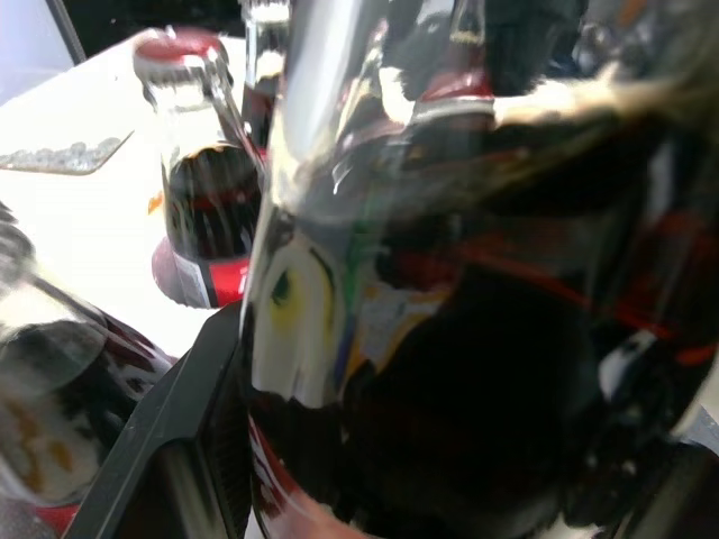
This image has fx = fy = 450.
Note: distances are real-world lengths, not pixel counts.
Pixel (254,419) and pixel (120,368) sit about 7.1cm from each other.
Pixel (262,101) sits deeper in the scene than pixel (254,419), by 17.0cm.
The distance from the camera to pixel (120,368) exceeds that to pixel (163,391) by 5.3cm.
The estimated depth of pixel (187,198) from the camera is 16.5cm.
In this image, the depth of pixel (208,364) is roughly 6.8cm.
